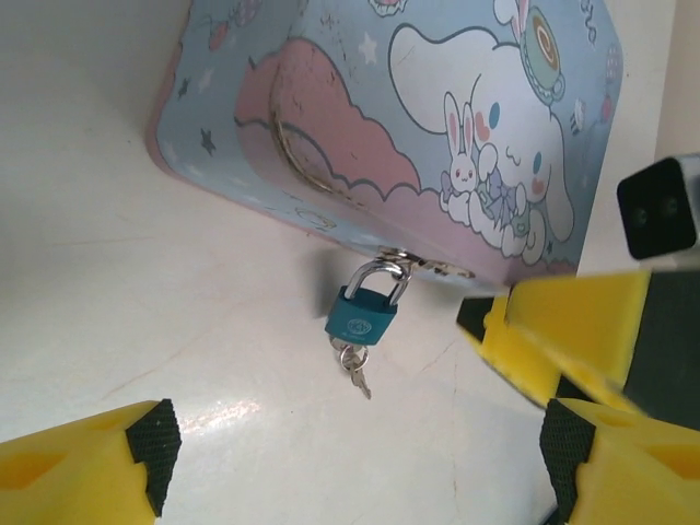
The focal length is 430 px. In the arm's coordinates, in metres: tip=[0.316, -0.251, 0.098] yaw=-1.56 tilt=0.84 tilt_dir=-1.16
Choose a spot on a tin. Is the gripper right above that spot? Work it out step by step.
Tin: pixel (384, 109)
Going straight down, the gripper lands at: (192, 340)
Gap right in the image ~ 0.015 m
Gap up in the image ~ 0.067 m
Image right, in the arm's axes = (cos(yaw), sin(yaw)) = (cos(-1.56), sin(-1.56)) = (0.011, -1.000)
Image up, in the arm's axes = (-sin(yaw), cos(yaw)) = (1.000, 0.011)
Move = gap right * image right + gap up * image up = 0.015 * (0.011, -1.000) + 0.067 * (1.000, 0.011) = (0.067, -0.014) m
New position = tip + move = (0.316, -0.251) + (0.067, -0.014) = (0.383, -0.265) m
Distance to move = sqrt(0.067**2 + (-0.014)**2) = 0.068 m
Lined up (within 0.02 m)? 0.068 >= 0.02, so no
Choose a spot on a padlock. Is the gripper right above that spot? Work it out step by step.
Padlock: pixel (361, 316)
Going straight down, the gripper lands at: (192, 340)
Gap right in the image ~ 0.057 m
Gap up in the image ~ 0.001 m
Image right, in the arm's axes = (cos(yaw), sin(yaw)) = (cos(-1.56), sin(-1.56)) = (0.011, -1.000)
Image up, in the arm's axes = (-sin(yaw), cos(yaw)) = (1.000, 0.011)
Move = gap right * image right + gap up * image up = 0.057 * (0.011, -1.000) + 0.001 * (1.000, 0.011) = (0.002, -0.057) m
New position = tip + move = (0.316, -0.251) + (0.002, -0.057) = (0.318, -0.308) m
Distance to move = sqrt(0.002**2 + (-0.057)**2) = 0.057 m
Lined up (within 0.02 m)? 0.057 >= 0.02, so no
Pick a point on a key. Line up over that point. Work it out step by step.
Key: pixel (354, 372)
Going straight down, the gripper lands at: (192, 340)
Gap right in the image ~ 0.079 m
Gap up in the image ~ -0.037 m
Image right, in the arm's axes = (cos(yaw), sin(yaw)) = (cos(-1.56), sin(-1.56)) = (0.011, -1.000)
Image up, in the arm's axes = (-sin(yaw), cos(yaw)) = (1.000, 0.011)
Move = gap right * image right + gap up * image up = 0.079 * (0.011, -1.000) + (-0.037) * (1.000, 0.011) = (-0.036, -0.079) m
New position = tip + move = (0.316, -0.251) + (-0.036, -0.079) = (0.280, -0.330) m
Distance to move = sqrt((-0.036)**2 + (-0.079)**2) = 0.087 m
Already lined up (within 0.02 m)? 0.087 >= 0.02, so no
